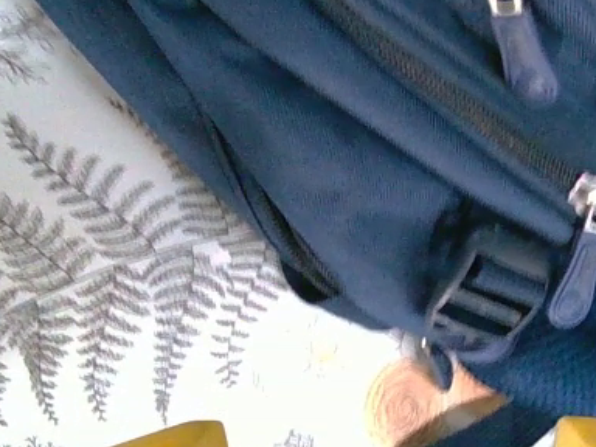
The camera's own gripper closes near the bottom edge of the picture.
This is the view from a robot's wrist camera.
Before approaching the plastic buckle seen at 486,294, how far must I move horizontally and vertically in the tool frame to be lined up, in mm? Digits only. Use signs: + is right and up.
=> [27, -20]
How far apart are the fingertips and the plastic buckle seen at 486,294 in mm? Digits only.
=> 83
